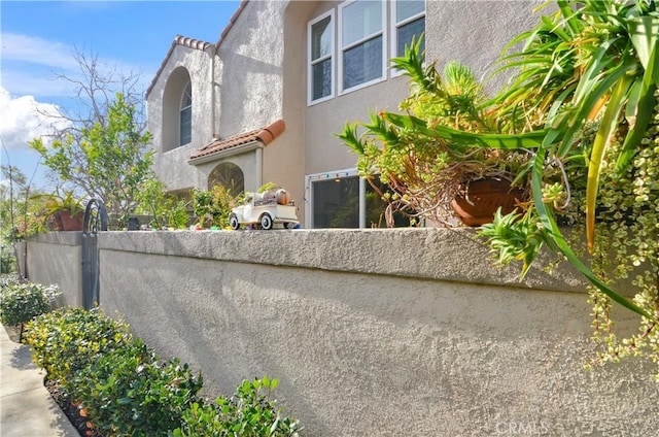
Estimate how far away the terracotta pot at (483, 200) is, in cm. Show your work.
Endpoints: (461, 222), (522, 190)
Actual size ≈ 32.7 cm
Size in pixels = √((522 − 461)² + (222 − 190)²) = 69 px
Focal length ≈ 380 px
Distance from the camera = focal length × actual size / size in pixels = 380 × 32.7 / 69 = 180.1 cm
